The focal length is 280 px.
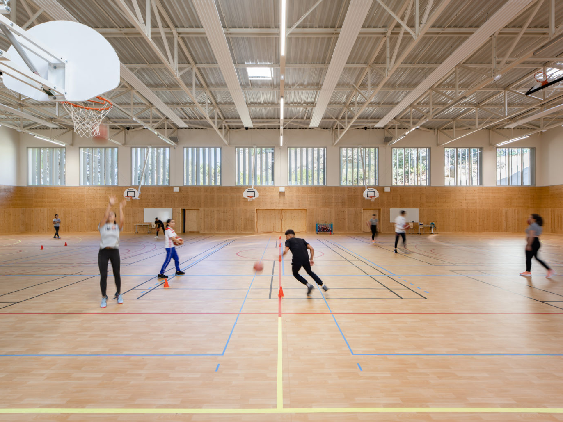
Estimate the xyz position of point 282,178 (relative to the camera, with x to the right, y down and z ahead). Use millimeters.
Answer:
(79, -2992, 25923)

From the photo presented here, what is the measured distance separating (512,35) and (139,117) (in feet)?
80.9

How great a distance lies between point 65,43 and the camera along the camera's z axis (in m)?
5.41

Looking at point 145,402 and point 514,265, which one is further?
point 514,265

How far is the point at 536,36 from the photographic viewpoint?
470 inches

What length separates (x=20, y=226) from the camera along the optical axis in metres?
25.6

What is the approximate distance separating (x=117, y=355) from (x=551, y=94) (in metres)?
25.6

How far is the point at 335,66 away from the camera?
1268 centimetres

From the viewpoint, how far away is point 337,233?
998 inches

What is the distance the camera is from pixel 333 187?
25.9 meters

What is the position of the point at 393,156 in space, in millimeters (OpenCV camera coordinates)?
(10471, -5096, 26089)

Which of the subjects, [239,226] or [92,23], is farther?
[239,226]

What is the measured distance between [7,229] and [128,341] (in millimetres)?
30001

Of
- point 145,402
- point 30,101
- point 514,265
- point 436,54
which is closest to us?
point 145,402

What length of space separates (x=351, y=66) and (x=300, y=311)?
13564 mm

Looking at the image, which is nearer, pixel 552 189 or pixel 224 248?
pixel 224 248

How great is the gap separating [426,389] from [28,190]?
33512 millimetres

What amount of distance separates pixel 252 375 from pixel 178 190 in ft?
80.4

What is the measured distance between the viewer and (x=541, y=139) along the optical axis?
83.2 ft

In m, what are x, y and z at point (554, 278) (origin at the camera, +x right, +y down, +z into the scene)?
(8.01, 1.99, 8.13)

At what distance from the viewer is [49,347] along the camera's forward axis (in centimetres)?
408

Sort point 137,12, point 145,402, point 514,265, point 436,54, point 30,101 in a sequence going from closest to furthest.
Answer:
point 145,402
point 137,12
point 514,265
point 436,54
point 30,101

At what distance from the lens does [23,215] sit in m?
25.7
